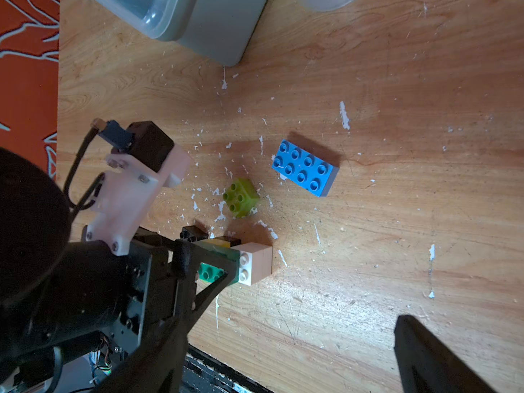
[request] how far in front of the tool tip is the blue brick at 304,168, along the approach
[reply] 6.4 in
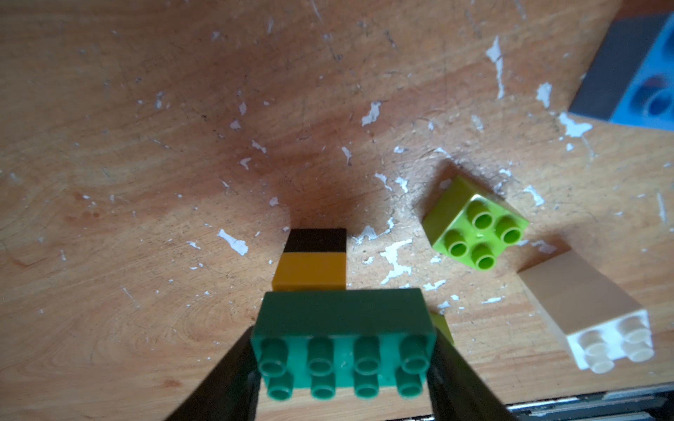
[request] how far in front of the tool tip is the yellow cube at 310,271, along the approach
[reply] 0.8 in
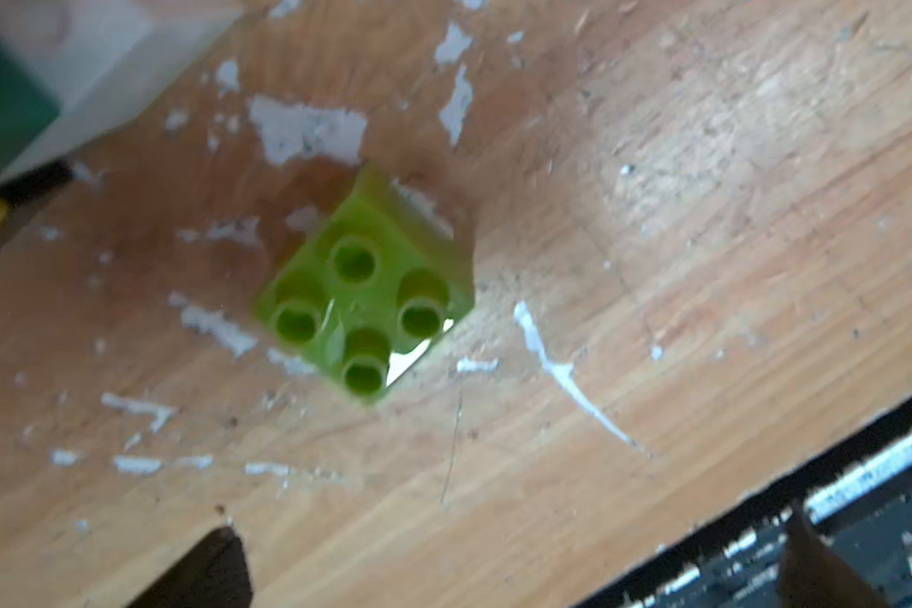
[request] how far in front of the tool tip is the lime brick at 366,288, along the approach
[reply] 1.1 in
